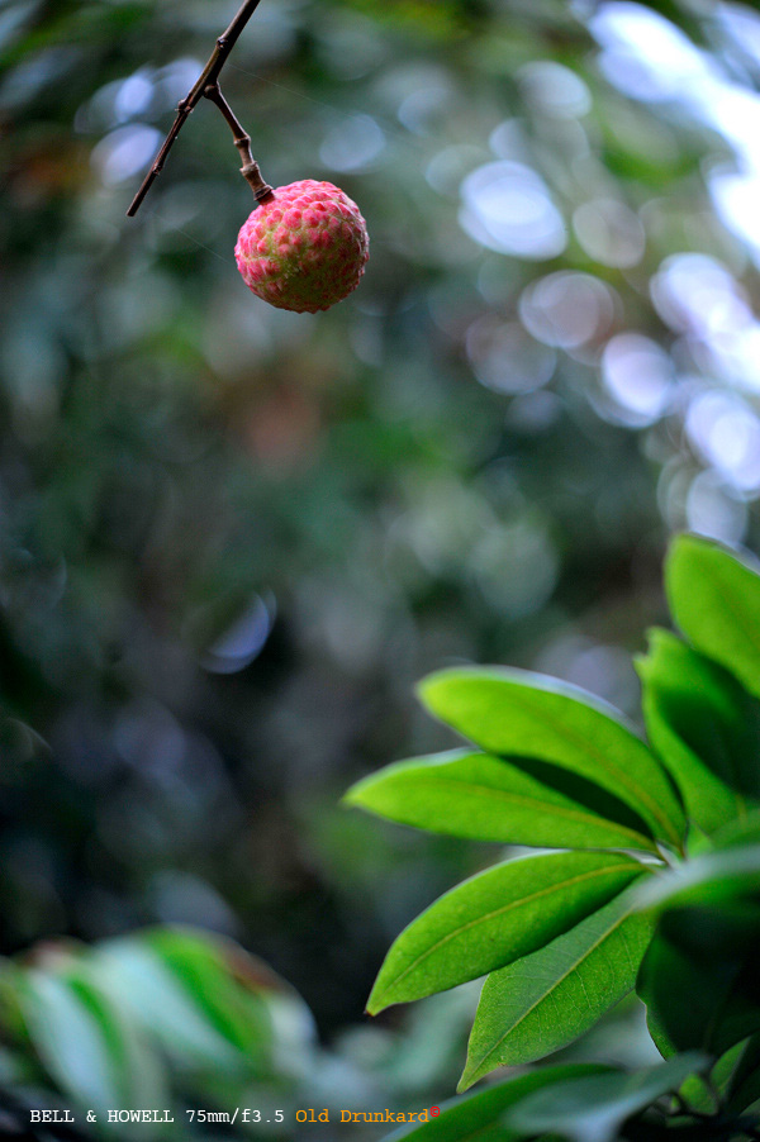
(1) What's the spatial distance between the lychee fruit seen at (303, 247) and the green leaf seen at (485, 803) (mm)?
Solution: 138 mm
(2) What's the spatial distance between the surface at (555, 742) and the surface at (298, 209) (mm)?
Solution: 142 mm
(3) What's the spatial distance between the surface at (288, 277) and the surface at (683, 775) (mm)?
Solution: 149 mm
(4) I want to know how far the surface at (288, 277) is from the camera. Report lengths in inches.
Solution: 11.8 in
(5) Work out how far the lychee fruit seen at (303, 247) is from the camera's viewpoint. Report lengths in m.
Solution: 0.298 m
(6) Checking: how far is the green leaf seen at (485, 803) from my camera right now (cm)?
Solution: 28.0 cm
